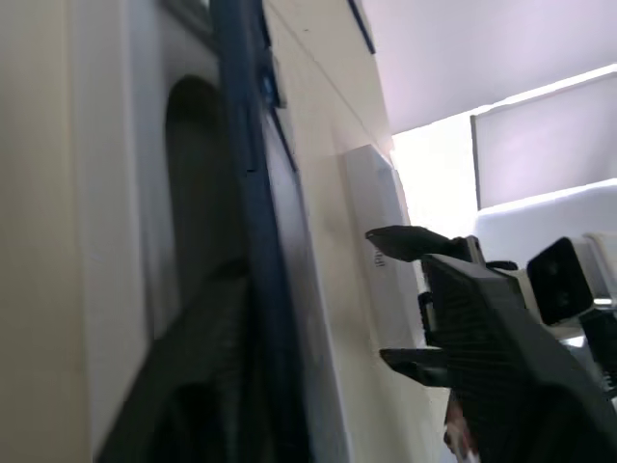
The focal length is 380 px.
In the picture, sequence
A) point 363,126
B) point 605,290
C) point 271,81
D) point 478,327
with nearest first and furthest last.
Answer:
1. point 478,327
2. point 271,81
3. point 605,290
4. point 363,126

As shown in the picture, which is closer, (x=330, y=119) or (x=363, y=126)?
(x=330, y=119)

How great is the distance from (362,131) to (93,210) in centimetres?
40.4

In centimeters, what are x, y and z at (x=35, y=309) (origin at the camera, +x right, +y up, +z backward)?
(-5.9, -1.6, -8.1)

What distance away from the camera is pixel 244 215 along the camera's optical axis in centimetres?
8.2

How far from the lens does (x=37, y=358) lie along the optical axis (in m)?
0.079

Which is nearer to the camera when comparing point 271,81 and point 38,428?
point 38,428

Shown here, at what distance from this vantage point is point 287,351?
0.075 meters

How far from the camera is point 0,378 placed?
0.073 m

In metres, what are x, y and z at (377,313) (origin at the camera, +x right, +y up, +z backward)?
(0.059, -0.069, -0.327)

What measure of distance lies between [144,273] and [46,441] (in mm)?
40

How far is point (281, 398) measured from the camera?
0.074 m

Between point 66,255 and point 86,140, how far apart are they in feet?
0.118

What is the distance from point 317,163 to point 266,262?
216mm

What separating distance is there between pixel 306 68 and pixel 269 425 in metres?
0.294

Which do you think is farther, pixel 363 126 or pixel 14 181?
pixel 363 126

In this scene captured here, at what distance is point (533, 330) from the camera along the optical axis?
0.065 m

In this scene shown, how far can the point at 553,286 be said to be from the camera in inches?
8.60

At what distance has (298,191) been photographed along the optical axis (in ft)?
0.394

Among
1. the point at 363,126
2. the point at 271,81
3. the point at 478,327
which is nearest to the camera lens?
the point at 478,327

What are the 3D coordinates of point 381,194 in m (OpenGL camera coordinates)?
(0.067, 0.037, -0.352)

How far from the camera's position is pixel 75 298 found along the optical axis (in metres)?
0.089

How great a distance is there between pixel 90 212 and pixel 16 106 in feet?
0.096
